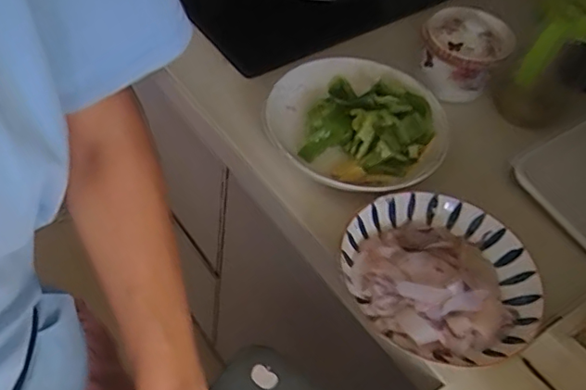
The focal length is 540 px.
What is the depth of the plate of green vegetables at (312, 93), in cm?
60.2
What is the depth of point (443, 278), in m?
0.477
